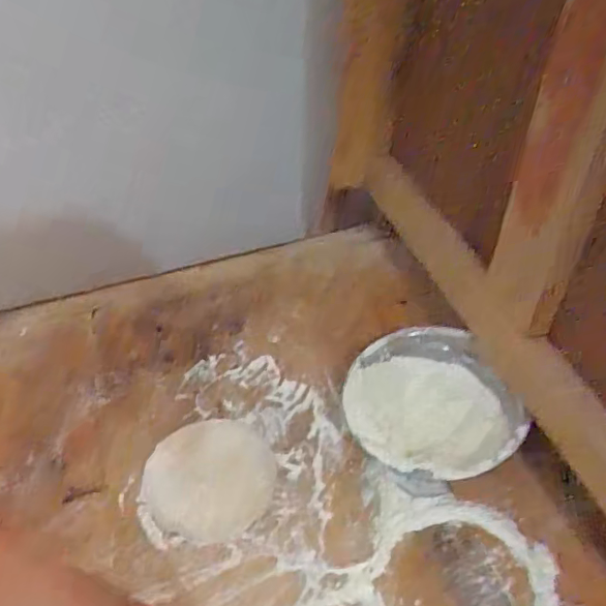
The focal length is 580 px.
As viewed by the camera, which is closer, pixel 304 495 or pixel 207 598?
pixel 207 598

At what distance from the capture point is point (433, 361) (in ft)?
1.703

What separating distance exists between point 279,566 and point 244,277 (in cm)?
33.2

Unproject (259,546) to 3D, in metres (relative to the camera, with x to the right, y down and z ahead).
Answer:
(-0.033, 0.184, 0.438)

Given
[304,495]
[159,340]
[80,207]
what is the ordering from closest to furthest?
[304,495], [159,340], [80,207]

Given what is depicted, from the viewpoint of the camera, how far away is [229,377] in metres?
0.557

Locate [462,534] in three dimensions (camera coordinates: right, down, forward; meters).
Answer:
(0.120, 0.174, 0.436)

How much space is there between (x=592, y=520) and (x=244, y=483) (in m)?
0.262

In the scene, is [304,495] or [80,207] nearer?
[304,495]

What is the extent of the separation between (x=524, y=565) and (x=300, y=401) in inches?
8.71

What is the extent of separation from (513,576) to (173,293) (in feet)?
1.424

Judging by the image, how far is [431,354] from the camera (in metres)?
0.519

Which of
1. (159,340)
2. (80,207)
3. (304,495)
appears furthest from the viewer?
(80,207)

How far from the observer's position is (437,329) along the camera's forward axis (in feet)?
1.696

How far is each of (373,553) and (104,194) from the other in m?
0.533

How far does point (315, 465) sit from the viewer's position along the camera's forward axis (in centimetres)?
48.6

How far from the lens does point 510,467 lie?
454 millimetres

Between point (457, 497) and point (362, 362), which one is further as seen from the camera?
point (362, 362)

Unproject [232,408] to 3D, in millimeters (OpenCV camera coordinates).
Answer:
(-65, 98, 533)

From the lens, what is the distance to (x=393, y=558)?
42.6cm

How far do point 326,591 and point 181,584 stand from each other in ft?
0.348

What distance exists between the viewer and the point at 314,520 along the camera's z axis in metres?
0.450

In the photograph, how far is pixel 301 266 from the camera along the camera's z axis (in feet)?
2.215
